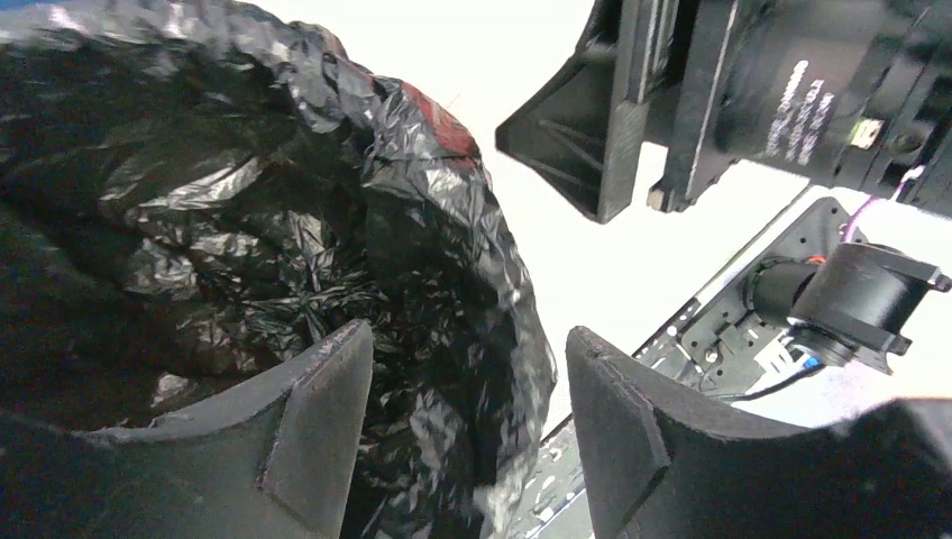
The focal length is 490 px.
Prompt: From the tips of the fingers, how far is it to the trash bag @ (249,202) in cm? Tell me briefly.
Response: Looks like 21.8 centimetres.

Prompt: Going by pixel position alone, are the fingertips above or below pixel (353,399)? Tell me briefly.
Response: The fingertips appear above pixel (353,399) in the 2D image.

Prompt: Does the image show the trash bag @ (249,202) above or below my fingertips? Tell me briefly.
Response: The trash bag @ (249,202) appears above the fingertips in the image.

